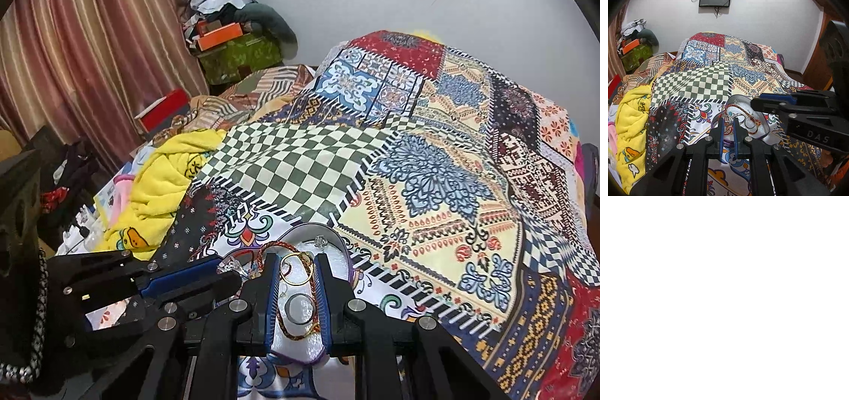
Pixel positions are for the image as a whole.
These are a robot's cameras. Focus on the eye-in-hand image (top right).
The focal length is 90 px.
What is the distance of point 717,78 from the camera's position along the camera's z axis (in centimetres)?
23.4

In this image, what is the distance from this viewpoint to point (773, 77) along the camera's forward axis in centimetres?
30.4

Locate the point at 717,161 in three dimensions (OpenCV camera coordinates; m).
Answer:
(-0.018, 0.101, 0.123)

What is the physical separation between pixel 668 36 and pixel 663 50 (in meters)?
0.263

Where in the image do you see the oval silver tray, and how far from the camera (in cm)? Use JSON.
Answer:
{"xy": [765, 125], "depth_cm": 15.5}

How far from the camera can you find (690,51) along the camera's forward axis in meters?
0.420

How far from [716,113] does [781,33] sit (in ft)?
5.582

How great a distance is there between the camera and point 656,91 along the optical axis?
0.224 meters

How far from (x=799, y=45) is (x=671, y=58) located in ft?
7.014

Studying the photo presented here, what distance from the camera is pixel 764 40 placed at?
4.021 feet

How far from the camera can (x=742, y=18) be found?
3.115 feet

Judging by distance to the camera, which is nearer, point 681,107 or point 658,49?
point 681,107

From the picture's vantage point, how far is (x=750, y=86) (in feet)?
0.780

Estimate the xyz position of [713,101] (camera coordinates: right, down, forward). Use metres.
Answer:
(-0.032, 0.008, 0.201)

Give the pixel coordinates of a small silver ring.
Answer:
[729, 118]

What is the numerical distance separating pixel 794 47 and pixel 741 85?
1870 millimetres

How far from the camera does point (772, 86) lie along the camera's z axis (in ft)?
0.840

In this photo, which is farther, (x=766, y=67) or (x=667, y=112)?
(x=766, y=67)

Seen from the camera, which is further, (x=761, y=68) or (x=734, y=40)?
(x=734, y=40)
